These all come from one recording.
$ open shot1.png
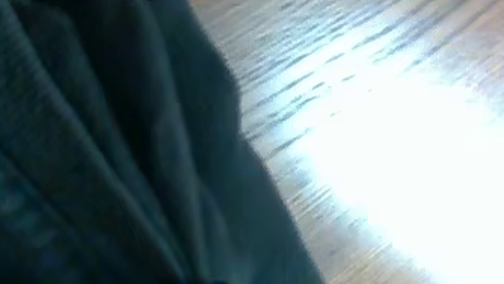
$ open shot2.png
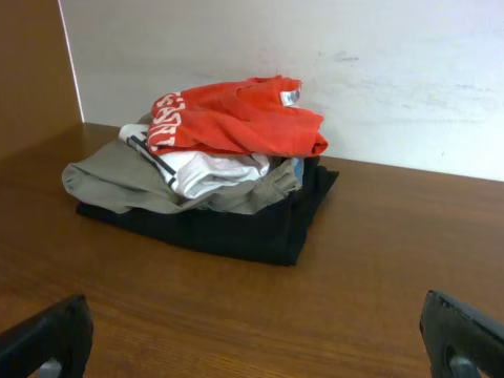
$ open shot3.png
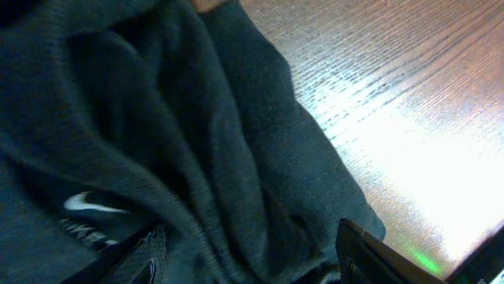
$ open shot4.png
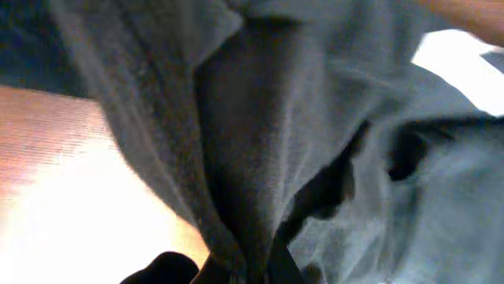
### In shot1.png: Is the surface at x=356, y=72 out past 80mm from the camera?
Yes

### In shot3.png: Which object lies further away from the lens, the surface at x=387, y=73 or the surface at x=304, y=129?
The surface at x=387, y=73

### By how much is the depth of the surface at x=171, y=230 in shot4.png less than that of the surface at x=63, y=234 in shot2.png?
176mm

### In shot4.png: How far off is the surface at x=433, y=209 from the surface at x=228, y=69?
215mm

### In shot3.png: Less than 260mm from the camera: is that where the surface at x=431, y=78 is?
Yes

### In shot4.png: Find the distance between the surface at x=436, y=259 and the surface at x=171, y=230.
246mm

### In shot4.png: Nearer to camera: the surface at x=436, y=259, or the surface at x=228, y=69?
The surface at x=228, y=69

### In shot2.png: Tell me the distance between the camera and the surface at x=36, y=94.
636mm

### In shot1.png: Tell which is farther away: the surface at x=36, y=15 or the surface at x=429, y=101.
The surface at x=429, y=101

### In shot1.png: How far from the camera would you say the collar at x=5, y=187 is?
111mm

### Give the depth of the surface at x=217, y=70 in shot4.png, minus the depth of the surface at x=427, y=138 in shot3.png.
-51mm

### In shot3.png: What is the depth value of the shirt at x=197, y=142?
115mm

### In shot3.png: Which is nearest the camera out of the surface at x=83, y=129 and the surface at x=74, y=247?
The surface at x=83, y=129

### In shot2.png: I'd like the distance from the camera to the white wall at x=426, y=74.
522mm

